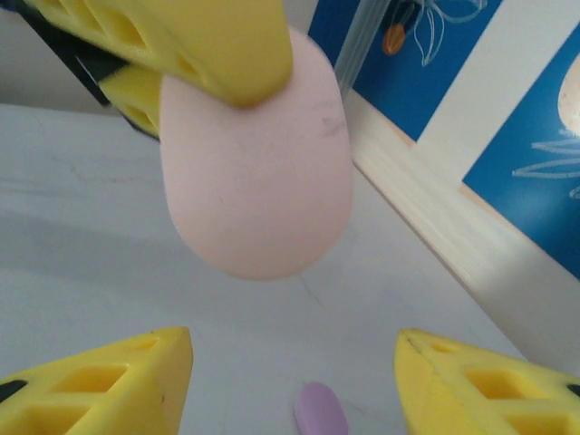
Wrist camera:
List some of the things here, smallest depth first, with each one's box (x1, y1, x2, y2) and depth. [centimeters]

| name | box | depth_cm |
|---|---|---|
| blue drawing paper | [464, 25, 580, 278] | 52.6 |
| blue drawing paper | [309, 0, 500, 141] | 68.9 |

